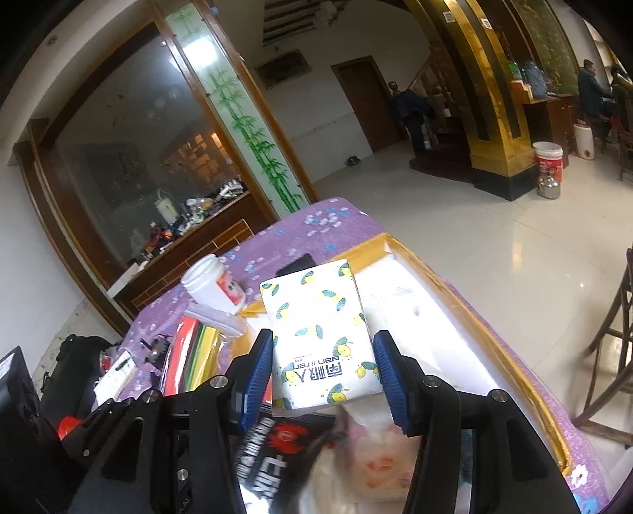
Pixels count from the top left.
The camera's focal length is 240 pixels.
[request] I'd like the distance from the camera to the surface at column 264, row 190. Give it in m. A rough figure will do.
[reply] 1.3 m
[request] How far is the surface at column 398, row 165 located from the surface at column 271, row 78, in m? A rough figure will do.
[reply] 2.8 m
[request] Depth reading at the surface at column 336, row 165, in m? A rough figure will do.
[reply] 4.3 m
